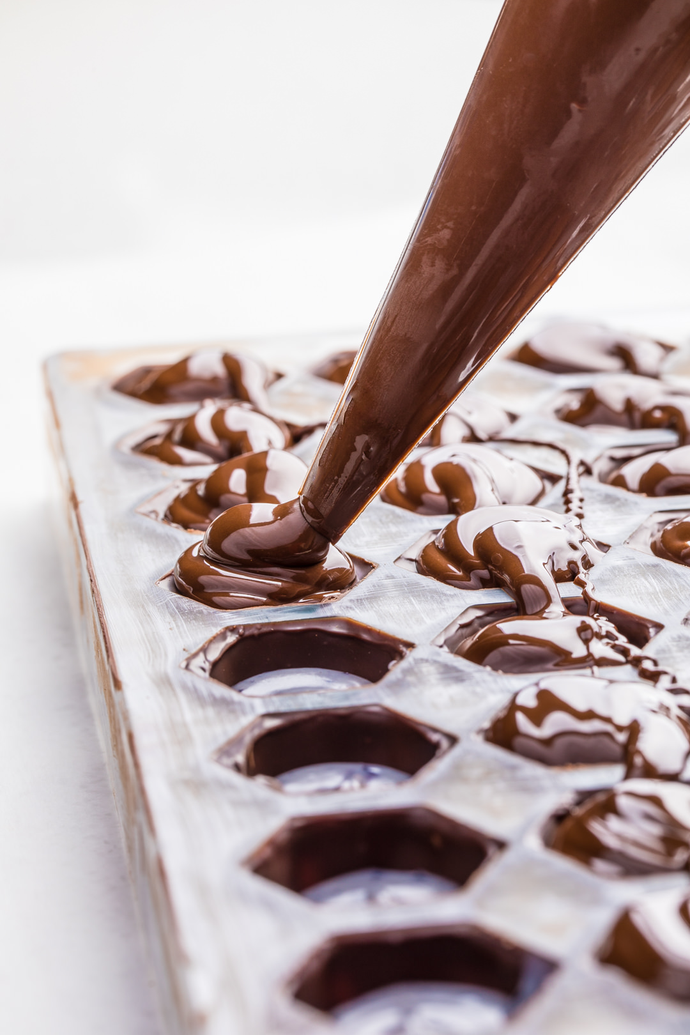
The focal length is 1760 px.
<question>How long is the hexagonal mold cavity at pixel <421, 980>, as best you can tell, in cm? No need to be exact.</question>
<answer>around 3 centimetres</answer>
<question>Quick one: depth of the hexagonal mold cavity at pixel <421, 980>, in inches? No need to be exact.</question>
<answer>8 inches or so.</answer>
